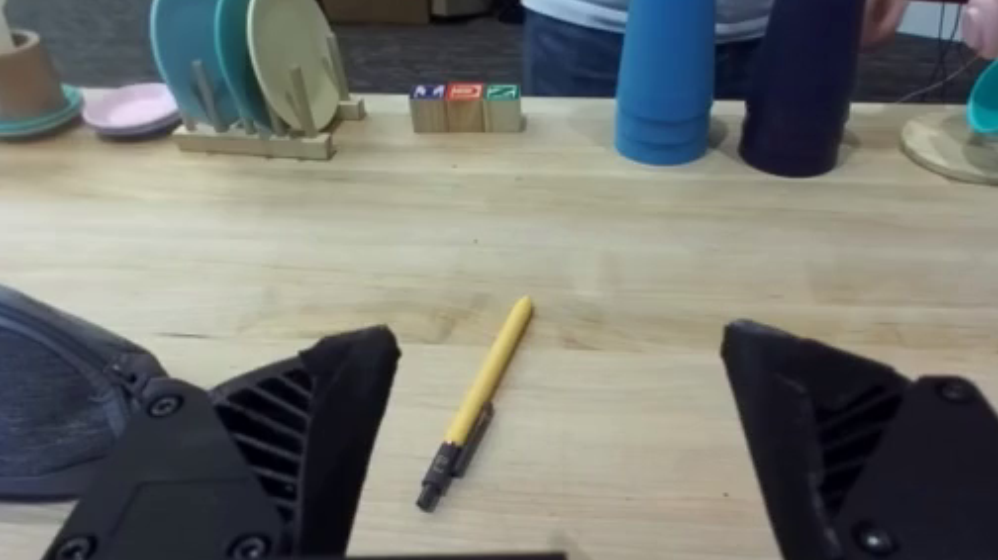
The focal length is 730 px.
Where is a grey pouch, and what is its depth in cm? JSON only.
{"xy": [28, 378], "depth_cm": 31.0}
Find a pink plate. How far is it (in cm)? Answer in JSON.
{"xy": [135, 107], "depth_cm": 60.7}
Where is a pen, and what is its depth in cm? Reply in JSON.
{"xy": [474, 416], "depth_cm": 35.5}
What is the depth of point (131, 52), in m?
2.941
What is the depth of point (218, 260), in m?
0.465
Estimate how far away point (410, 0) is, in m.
3.068
